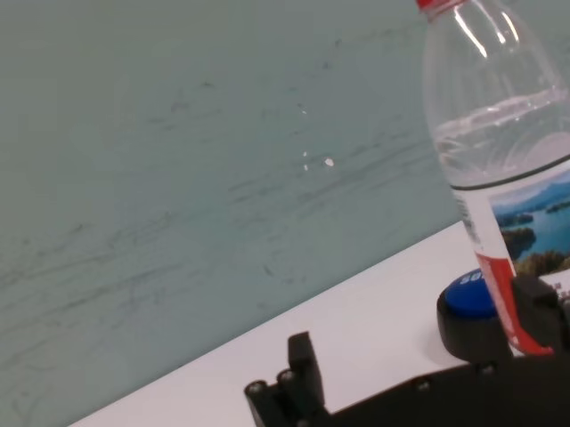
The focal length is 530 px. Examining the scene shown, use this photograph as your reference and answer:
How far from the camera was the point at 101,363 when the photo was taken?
50.3 cm

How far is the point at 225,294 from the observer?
1.754ft

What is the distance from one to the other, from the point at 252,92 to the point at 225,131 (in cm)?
4.7

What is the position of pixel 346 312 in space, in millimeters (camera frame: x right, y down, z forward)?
(51, 83, 494)

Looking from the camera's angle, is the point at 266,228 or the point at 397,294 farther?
the point at 266,228

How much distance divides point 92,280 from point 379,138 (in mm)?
322

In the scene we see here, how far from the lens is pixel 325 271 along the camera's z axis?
1.858 ft

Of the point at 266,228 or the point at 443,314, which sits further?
the point at 266,228

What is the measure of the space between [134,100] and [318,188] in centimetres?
19.8

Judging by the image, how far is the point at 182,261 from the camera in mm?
518

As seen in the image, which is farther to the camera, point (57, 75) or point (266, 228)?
point (266, 228)

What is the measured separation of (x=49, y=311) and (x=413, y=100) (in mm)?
420

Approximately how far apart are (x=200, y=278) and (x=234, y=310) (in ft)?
0.156

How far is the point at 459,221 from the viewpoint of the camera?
0.614 m

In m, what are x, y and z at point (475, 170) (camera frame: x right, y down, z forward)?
(0.082, -0.024, 0.241)

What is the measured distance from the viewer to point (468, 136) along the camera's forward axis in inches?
9.45

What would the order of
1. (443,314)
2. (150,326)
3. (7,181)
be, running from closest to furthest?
(443,314), (7,181), (150,326)

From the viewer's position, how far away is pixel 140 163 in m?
0.499

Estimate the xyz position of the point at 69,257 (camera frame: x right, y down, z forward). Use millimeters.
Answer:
(-200, 31, 486)

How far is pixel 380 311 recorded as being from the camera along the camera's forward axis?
46.8cm

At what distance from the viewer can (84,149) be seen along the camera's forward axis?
1.584 ft

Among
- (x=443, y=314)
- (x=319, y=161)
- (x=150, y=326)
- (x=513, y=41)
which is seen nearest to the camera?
(x=513, y=41)

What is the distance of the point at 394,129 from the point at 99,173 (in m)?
0.303
